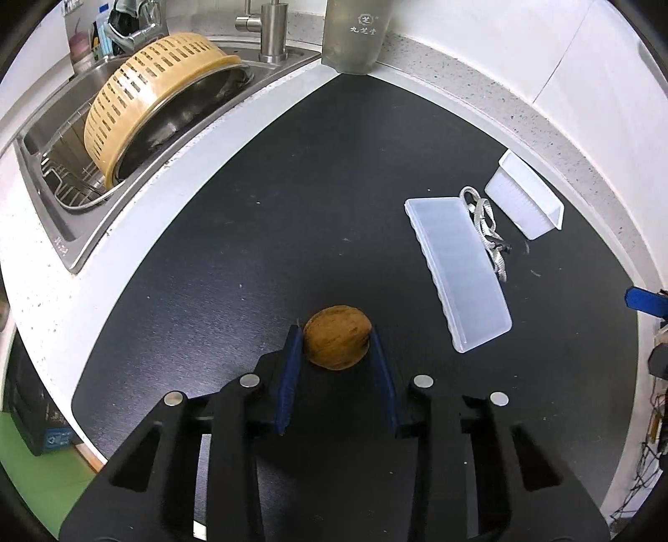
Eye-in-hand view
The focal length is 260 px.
closest to cam between the spot at (256, 417) and the brown walnut?
The spot at (256, 417)
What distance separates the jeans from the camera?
Not visible
Is a tan colander in the frame? Yes or no?
Yes
Point to the black countertop, then give the depth in metres.
(292, 187), 0.167 metres
